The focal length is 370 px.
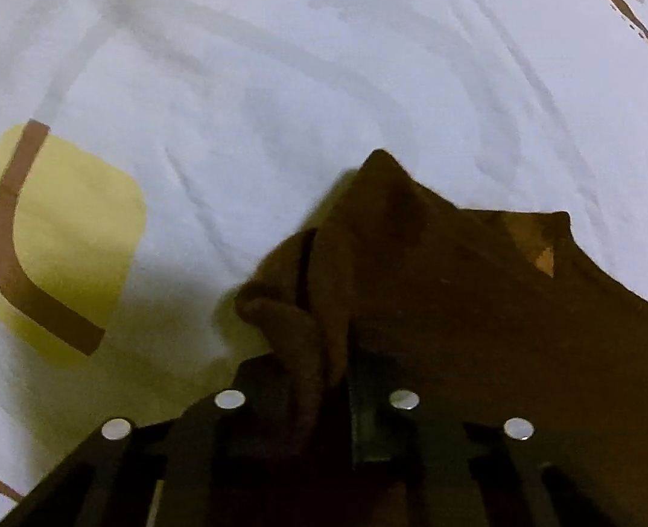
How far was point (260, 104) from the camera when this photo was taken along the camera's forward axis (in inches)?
4.78

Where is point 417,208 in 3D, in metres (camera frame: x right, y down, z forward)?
(0.034, -0.019, 0.130)

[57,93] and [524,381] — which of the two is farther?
[524,381]

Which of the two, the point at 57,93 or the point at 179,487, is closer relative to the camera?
the point at 179,487

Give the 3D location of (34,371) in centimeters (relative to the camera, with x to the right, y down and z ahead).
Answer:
(-10.7, 4.2, 10.3)

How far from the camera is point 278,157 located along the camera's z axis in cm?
12.2

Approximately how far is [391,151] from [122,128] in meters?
0.098

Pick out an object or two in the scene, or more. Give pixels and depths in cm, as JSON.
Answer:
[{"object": "garment", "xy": [500, 299], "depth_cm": 13.6}, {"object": "bedsheet", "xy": [258, 58], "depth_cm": 12.1}]

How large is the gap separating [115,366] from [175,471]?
6.7 centimetres

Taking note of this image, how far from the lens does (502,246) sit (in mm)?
136

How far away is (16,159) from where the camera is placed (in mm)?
103

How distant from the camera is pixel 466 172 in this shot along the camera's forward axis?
5.34 inches

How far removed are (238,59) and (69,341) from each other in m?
0.119

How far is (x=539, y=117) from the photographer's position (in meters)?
0.145

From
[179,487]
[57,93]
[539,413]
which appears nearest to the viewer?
[179,487]

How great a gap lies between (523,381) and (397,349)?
60 millimetres

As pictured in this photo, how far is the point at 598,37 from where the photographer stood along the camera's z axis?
161mm

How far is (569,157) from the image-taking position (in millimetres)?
148
